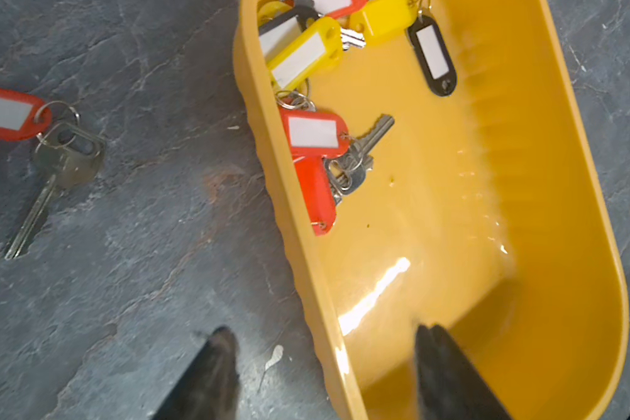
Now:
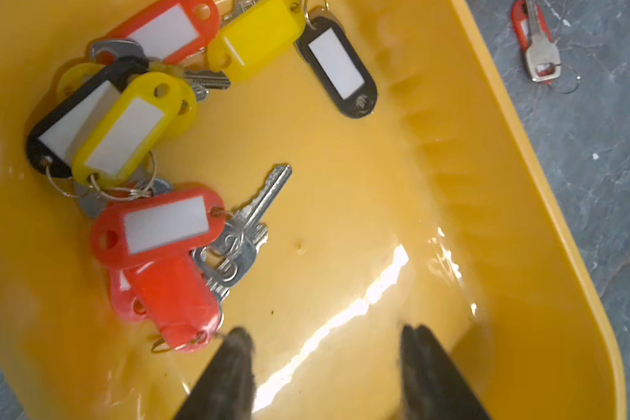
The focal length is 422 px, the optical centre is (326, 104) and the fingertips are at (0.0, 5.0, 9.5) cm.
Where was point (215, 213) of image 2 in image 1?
[342, 136]
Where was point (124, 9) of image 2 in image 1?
out of view
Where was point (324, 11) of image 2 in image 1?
[428, 11]
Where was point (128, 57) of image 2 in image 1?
[303, 6]
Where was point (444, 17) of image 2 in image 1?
[533, 29]
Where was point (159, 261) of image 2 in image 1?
[306, 158]
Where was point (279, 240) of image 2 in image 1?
[379, 171]
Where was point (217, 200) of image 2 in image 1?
[344, 127]
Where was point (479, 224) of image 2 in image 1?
[523, 192]
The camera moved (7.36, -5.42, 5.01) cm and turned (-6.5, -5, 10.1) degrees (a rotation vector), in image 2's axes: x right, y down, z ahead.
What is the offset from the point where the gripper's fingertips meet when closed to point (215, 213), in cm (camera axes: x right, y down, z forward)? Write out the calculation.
Same point in image 1: (342, 136)
Lens distortion: small
Corrected for the turn = (342, 136) rotated by (6.5, 5, -10.1) degrees = (380, 82)
Shift in x = 380 - 215 = 165 px
Pixels from centre = 380 - 326 = 54 px
Depth = (focal length · move right - pixels from centre · move ahead) / shift = (422 · 7.36 - 54 · 5.01) / 165 = (3105.92 - 270.54) / 165 = 2835.38 / 165 = 17.2 cm
Right of the camera ≈ -4.5 cm
Down from the camera ≈ 4.1 cm
Offset = (right, down, depth) - fingertips = (-4.5, 4.1, 17.2) - (0.0, 5.0, 9.5) = (-4.5, -0.9, 7.7) cm
Between the fingers? no
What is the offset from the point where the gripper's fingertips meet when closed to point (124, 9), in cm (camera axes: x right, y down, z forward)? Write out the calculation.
Same point in image 1: out of view, so can't triangulate
Depth ≈ 15.5 cm
Right of the camera ≈ -7.4 cm
Down from the camera ≈ -3.3 cm
Offset = (right, down, depth) - fingertips = (-7.4, -3.3, 15.5) - (0.0, 5.0, 9.5) = (-7.4, -8.3, 6.0) cm
Between the fingers? no
